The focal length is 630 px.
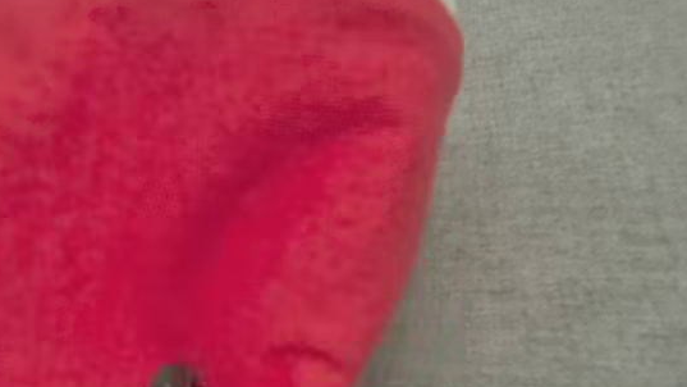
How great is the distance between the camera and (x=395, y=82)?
0.09m

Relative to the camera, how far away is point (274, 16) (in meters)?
0.09

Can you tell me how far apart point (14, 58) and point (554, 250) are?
0.322 feet

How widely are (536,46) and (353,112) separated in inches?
3.81

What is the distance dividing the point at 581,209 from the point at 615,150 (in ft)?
0.06

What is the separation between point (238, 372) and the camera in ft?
0.27

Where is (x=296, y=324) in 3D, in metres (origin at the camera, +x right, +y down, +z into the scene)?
(-0.006, 0.017, 0.081)

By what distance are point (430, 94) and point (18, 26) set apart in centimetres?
6.7

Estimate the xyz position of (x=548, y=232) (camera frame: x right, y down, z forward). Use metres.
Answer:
(0.036, 0.008, 0.124)

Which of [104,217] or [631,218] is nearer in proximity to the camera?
[104,217]

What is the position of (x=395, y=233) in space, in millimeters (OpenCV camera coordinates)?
(7, 6, 88)

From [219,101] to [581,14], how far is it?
0.12 meters

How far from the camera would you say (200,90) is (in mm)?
94

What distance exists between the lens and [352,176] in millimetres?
87

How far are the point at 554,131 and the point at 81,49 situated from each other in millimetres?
97

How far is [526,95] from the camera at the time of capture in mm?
157

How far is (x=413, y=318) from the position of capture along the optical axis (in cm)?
11.2

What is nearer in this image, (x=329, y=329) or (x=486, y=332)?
(x=329, y=329)

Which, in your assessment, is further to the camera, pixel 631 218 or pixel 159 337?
pixel 631 218

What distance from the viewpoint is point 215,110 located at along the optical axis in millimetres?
93

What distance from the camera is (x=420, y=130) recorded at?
9.1cm
